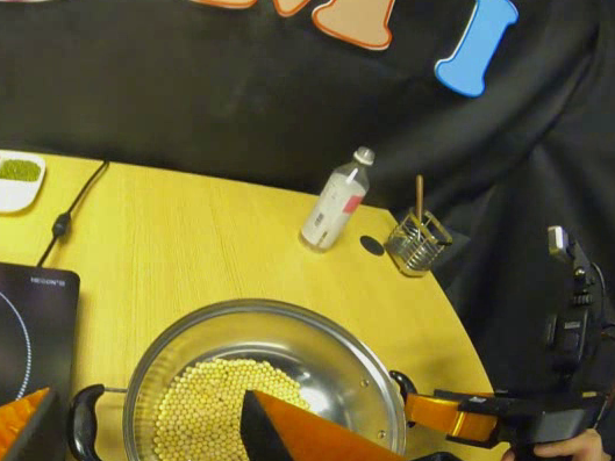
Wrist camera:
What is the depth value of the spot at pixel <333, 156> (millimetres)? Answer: 711 mm
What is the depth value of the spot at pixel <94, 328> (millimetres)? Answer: 316 mm
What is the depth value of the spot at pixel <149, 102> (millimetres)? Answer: 513 mm
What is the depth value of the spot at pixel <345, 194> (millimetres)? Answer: 553 mm
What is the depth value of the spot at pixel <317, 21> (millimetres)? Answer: 487 mm
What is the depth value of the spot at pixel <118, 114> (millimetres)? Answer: 508 mm
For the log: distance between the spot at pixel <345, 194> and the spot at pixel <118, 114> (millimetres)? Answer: 382 mm
